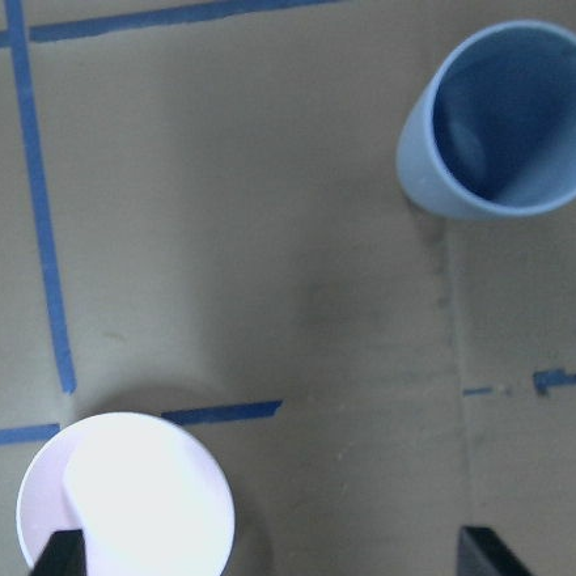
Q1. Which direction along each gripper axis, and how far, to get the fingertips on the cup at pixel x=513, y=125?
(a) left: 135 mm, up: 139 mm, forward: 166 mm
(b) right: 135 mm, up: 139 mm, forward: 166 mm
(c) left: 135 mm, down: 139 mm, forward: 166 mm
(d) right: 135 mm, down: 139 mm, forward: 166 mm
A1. (b)

